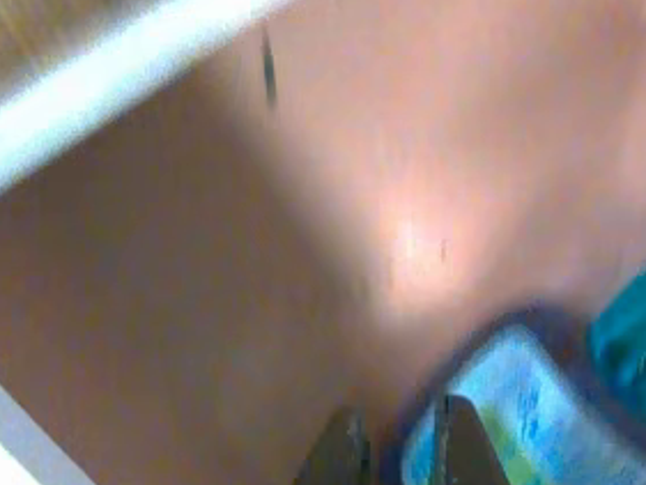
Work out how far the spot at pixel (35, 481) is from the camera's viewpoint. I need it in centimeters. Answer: 23.0
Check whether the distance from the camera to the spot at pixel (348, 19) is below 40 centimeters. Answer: yes
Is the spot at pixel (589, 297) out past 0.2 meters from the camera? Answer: yes
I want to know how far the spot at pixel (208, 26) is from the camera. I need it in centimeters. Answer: 19.2
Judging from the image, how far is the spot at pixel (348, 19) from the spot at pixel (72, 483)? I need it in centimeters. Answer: 15.7
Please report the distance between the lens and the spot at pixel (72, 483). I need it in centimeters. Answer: 23.2
